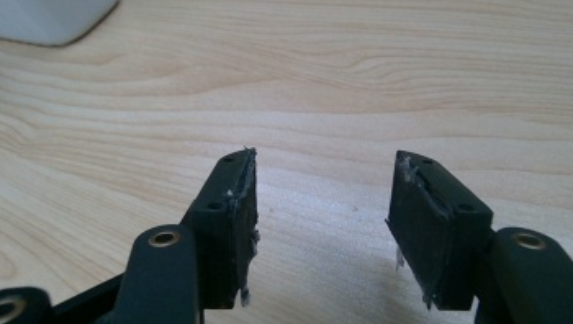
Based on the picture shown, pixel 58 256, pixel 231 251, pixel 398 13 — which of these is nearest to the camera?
pixel 231 251

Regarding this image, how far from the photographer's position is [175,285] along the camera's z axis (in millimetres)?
58

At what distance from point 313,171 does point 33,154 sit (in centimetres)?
15.0

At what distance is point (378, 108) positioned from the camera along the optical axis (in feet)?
0.54

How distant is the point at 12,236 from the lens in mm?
161

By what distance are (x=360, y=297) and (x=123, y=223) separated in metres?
0.10

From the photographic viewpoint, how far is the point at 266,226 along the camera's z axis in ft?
0.46

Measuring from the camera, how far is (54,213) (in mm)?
164

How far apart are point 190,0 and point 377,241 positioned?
0.21m

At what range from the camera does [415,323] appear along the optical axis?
0.364 ft

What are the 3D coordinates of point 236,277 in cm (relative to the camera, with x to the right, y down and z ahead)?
(-1.1, 2.5, 7.8)

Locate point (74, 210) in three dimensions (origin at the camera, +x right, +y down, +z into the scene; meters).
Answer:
(-0.096, 0.022, 0.163)

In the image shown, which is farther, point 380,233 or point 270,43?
point 270,43

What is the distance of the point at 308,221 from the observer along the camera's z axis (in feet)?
0.45

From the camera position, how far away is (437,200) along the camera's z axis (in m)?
0.08

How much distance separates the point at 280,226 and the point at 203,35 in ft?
0.47

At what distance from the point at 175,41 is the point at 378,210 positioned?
168 mm

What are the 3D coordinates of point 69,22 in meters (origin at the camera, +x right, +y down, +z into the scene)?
(-0.141, -0.091, 0.236)

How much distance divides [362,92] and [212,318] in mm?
119

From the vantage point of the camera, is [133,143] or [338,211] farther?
[133,143]

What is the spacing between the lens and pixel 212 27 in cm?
22.9

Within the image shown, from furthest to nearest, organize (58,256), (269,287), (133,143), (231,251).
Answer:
(133,143) → (58,256) → (269,287) → (231,251)

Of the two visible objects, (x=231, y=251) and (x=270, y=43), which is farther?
(x=270, y=43)
